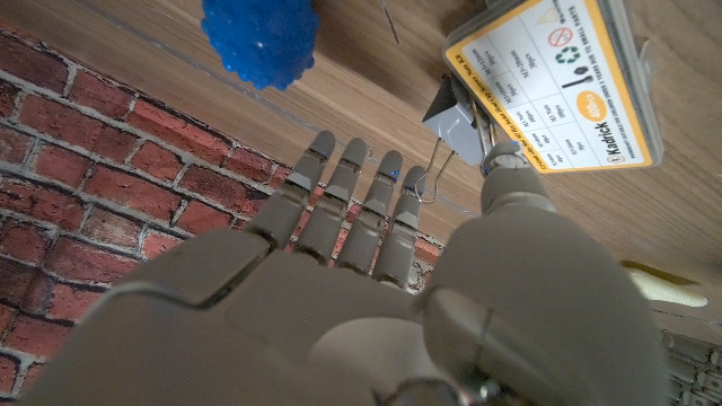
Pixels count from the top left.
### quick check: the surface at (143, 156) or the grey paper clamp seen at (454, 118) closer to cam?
the grey paper clamp seen at (454, 118)

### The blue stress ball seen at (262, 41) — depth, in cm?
approx. 12.7 centimeters

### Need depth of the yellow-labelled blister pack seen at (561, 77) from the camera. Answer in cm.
approx. 12.1 centimeters

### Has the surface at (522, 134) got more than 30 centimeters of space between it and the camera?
no

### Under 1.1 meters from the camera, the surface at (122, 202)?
yes

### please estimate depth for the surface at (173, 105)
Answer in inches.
approx. 18.5 inches

